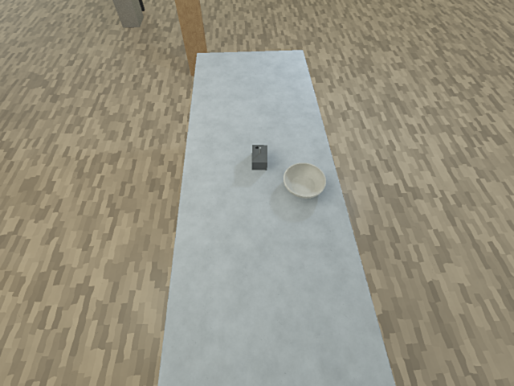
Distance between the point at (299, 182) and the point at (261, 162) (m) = 0.145
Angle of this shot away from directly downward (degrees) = 34
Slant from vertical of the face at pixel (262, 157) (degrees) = 90
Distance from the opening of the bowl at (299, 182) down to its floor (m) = 0.033
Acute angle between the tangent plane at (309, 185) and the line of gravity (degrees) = 90
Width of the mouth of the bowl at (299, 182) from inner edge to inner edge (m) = 0.128
